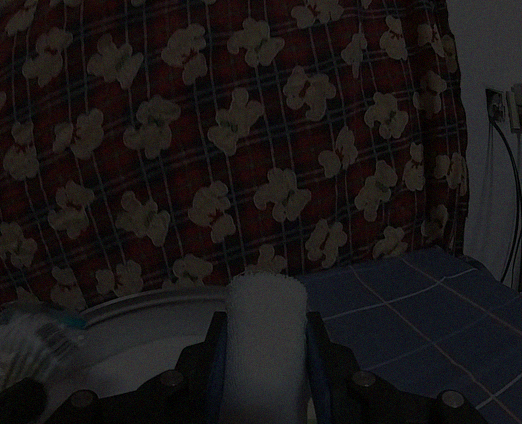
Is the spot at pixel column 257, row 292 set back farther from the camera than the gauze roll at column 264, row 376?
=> yes
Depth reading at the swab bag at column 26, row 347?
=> approximately 4.1 inches
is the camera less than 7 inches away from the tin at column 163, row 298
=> no
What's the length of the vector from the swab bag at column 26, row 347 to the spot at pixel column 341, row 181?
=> approximately 15.8 inches
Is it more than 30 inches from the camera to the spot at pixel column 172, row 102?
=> no
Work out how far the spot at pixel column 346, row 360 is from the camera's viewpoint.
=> approximately 3.2 inches
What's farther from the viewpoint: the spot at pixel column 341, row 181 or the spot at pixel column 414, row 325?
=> the spot at pixel column 341, row 181
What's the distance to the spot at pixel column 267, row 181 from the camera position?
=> approximately 15.6 inches
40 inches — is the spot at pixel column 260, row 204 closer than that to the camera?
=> yes
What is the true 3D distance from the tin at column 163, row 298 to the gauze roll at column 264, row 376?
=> approximately 9.0 inches
